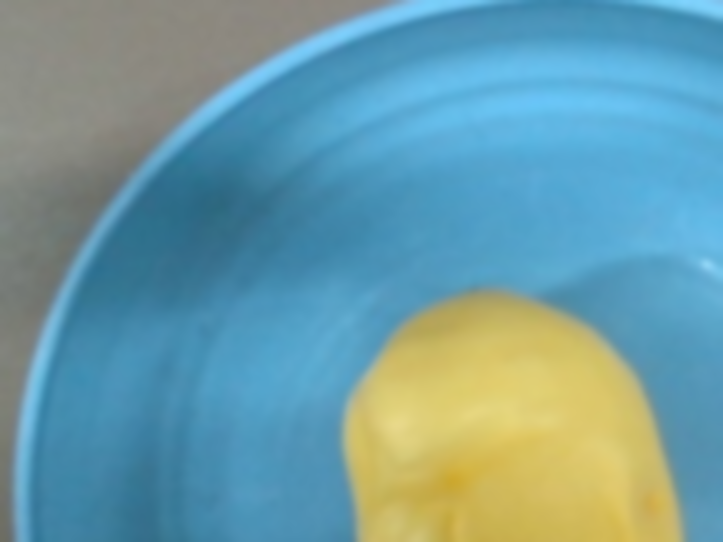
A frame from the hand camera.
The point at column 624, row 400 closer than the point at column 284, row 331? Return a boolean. True
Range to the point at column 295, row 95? Approx. 0.173 m
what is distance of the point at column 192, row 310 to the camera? Approx. 0.193 m
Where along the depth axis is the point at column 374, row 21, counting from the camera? Approx. 0.163 m
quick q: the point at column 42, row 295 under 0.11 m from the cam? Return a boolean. False
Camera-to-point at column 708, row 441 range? Approx. 0.175 m
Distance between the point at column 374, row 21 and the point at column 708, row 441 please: Approx. 0.095 m
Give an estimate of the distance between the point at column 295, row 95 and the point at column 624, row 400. Approx. 0.076 m
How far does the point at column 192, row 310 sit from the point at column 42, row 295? Approx. 0.037 m
